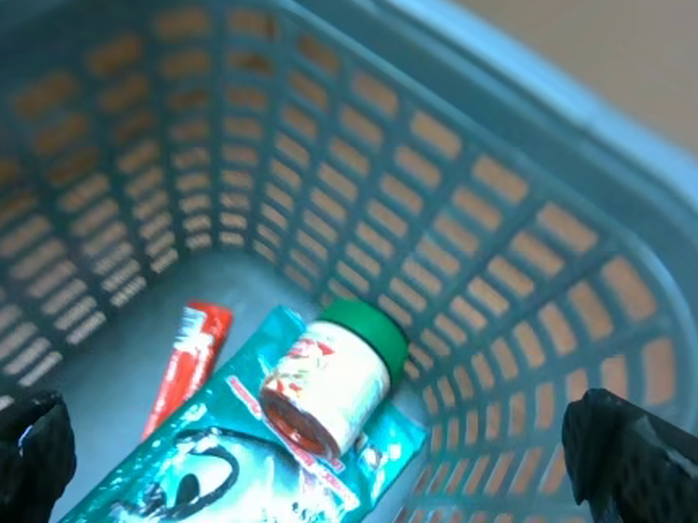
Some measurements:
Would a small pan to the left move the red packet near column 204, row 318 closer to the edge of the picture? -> No
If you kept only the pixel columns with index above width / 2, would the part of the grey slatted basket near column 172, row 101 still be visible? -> No
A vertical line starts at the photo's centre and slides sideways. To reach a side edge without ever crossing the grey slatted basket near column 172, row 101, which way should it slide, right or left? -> Right
